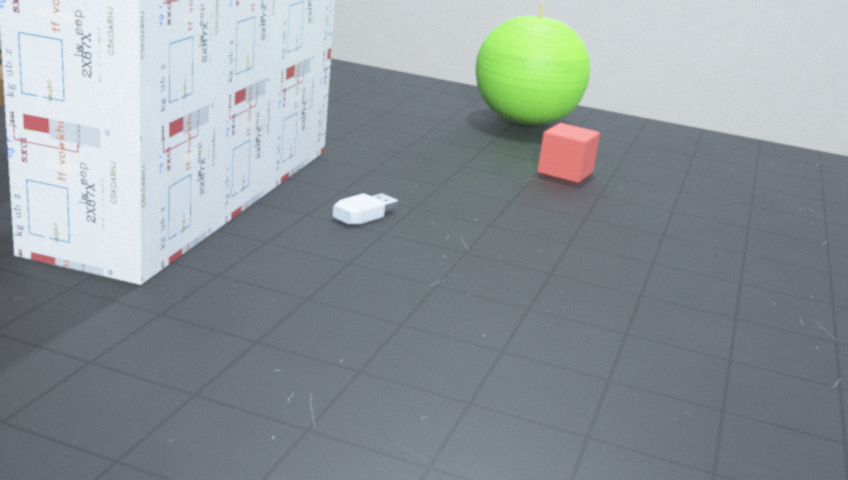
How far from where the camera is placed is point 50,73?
36.8 cm

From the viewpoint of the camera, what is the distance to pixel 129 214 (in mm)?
381

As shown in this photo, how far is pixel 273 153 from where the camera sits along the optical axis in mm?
500

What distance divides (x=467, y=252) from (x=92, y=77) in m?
0.188

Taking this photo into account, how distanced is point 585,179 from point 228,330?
0.945 feet

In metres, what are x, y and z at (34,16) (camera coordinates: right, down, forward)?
(-0.147, -0.084, 0.361)

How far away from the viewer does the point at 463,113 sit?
69.7 cm

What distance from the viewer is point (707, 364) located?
0.381 m

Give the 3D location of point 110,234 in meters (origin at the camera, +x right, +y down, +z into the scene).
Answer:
(-0.126, -0.002, 0.387)

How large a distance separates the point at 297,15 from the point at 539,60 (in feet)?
0.668

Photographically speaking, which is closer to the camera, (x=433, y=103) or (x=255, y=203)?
(x=255, y=203)

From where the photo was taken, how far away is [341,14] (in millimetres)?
3079

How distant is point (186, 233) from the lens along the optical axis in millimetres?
422

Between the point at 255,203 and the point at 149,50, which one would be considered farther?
the point at 255,203

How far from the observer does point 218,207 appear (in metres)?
0.448

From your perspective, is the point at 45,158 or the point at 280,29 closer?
the point at 45,158

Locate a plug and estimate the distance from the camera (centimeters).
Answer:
[363,208], 47.6 centimeters

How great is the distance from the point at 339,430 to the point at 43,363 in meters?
0.107
